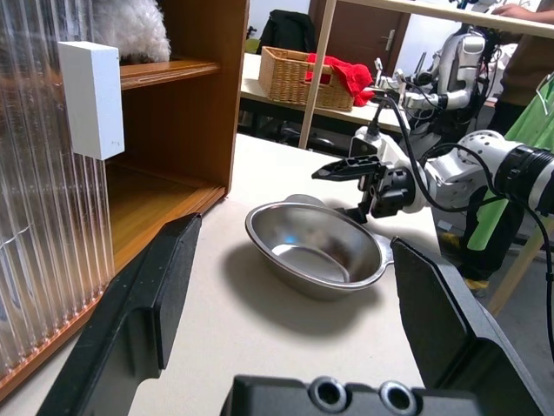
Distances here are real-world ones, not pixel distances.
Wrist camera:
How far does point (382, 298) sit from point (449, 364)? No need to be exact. 290 mm
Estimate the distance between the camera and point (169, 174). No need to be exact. 481 mm
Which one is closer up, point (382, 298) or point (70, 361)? Point (70, 361)
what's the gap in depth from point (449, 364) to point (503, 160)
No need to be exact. 301 mm
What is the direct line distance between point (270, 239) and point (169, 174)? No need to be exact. 187 mm
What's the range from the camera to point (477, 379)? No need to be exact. 71 mm
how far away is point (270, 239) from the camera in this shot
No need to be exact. 397 mm
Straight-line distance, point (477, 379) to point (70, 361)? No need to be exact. 81 mm
